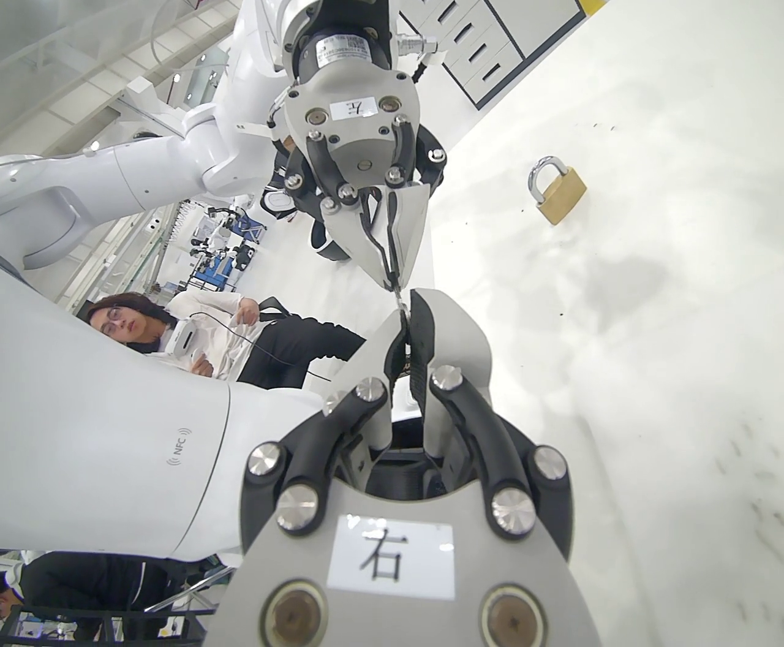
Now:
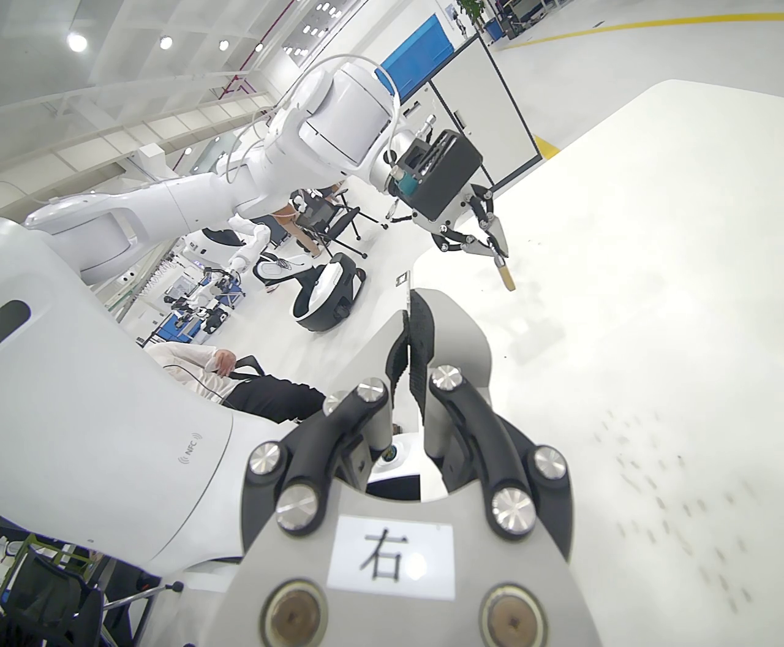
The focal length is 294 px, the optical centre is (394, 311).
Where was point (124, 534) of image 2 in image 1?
[134, 534]
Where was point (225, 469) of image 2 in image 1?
[228, 455]
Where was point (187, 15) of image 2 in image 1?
out of view
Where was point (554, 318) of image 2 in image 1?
[646, 255]
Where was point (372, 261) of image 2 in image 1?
hidden
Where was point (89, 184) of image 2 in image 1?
[88, 136]
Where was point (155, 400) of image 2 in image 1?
[132, 395]
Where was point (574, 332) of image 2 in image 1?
[683, 280]
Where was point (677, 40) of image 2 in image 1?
out of view
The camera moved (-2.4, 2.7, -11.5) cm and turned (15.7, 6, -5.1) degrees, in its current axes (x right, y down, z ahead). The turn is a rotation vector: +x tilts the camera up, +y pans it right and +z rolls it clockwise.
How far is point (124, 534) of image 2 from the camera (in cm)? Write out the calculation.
Match in image 1: (134, 534)
Lens distortion: too large to triangulate
Depth by eye: about 29.7 cm
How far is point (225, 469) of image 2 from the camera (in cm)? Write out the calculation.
Match in image 1: (228, 455)
Lens distortion: too large to triangulate
Depth by eye: about 37.1 cm
